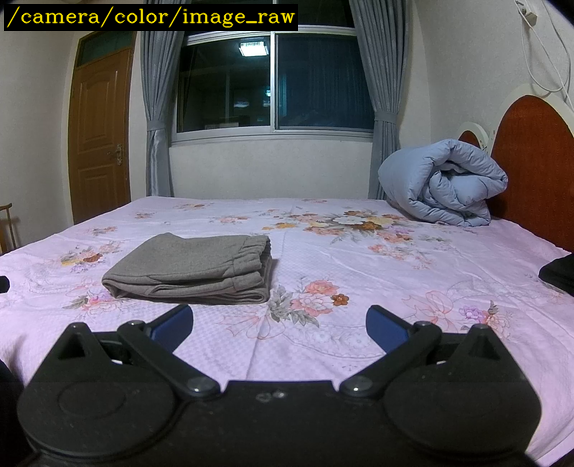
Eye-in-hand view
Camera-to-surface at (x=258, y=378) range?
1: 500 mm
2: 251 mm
2
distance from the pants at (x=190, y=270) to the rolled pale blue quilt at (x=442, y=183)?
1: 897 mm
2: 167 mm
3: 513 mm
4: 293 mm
1
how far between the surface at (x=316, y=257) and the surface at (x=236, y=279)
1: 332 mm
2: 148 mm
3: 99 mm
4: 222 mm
4
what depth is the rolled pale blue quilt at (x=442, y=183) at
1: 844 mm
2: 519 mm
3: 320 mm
1
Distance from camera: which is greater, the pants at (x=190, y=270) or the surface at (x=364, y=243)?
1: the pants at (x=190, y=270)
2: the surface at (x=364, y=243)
2
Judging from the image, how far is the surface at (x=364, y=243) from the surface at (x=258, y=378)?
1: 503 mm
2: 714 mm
1
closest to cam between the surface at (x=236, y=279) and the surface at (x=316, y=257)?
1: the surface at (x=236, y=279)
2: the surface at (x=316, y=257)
1
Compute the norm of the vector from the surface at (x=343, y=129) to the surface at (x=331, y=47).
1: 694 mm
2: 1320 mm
1
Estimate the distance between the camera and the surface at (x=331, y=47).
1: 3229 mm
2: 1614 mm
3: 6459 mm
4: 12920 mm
2
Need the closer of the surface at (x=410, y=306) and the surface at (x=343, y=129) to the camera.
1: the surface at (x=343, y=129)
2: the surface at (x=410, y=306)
2
